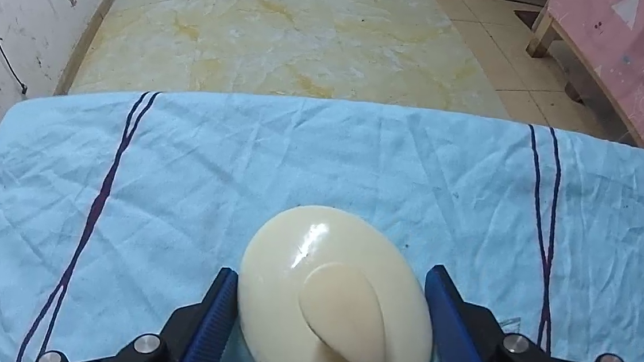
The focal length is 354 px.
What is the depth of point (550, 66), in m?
1.44
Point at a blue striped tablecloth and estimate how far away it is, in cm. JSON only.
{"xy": [272, 164], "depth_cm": 14.9}
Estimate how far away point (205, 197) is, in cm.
13.9
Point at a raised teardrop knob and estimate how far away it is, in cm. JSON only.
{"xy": [329, 314], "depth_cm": 8.8}
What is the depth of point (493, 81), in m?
1.32
